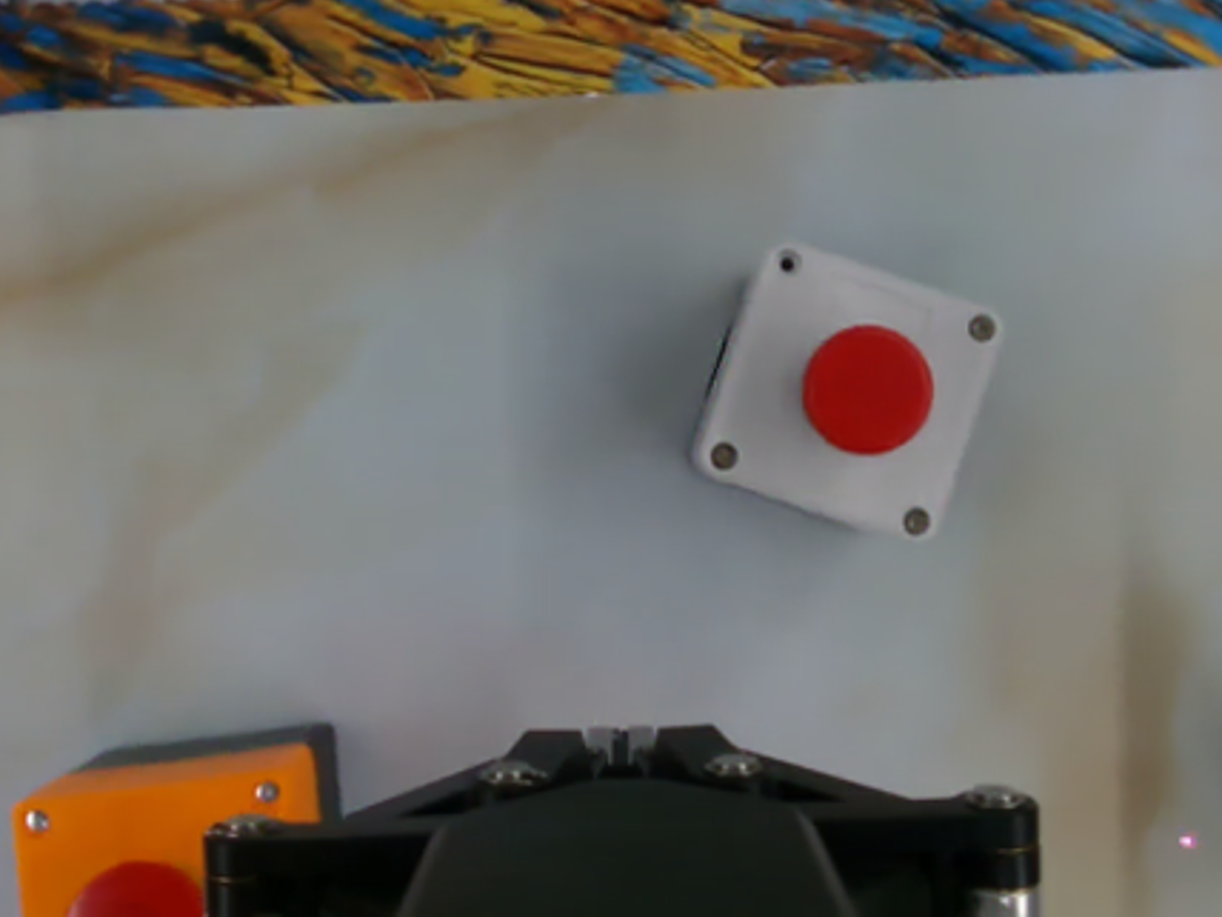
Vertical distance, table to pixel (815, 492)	6.9 centimeters
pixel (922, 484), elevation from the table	6.9 centimeters
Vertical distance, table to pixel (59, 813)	6.4 centimeters
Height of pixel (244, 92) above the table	0.0 centimeters
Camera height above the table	43.5 centimeters
